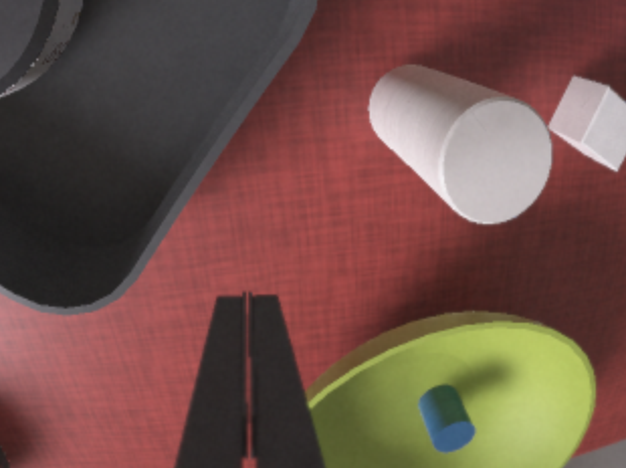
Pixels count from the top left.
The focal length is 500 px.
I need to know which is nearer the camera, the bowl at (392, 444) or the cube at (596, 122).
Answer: cube
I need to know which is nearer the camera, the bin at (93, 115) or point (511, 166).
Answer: point (511, 166)
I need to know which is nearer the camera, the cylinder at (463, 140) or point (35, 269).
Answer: cylinder at (463, 140)
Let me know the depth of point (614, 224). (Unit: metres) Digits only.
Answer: 0.238
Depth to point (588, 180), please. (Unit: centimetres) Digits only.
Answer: 22.4
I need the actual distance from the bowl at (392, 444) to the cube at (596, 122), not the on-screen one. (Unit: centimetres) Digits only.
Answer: 20.9
